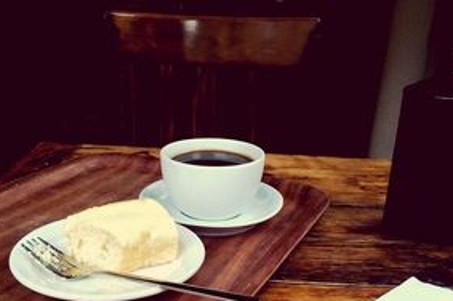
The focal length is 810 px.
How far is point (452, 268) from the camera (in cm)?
69.4
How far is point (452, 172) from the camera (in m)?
0.716
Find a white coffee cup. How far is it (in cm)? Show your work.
Position in the image: (213, 178)
Endpoints: (162, 175), (261, 176)
Size in the image = √((261 − 162)² + (176 − 175)²) = 99 px
Real size ≈ 8.8 cm
Distance = focal length × real size / size in the image = 810 × 8.8 / 99 = 72.0 cm
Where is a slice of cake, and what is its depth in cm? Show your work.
Position in the image: (122, 236)
Endpoints: (66, 236), (176, 234)
Size in the image = √((176 − 66)² + (236 − 234)²) = 110 px
Real size ≈ 8.6 cm
Distance = focal length × real size / size in the image = 810 × 8.6 / 110 = 63.3 cm
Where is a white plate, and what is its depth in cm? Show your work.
Position in the image: (101, 282)
Endpoints: (10, 271), (200, 266)
Size in the image = √((200 − 10)² + (271 − 266)²) = 190 px
Real size ≈ 14.3 cm
Distance = focal length × real size / size in the image = 810 × 14.3 / 190 = 61.0 cm
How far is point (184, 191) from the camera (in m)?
0.714
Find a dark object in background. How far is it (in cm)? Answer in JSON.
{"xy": [442, 157], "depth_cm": 71.2}
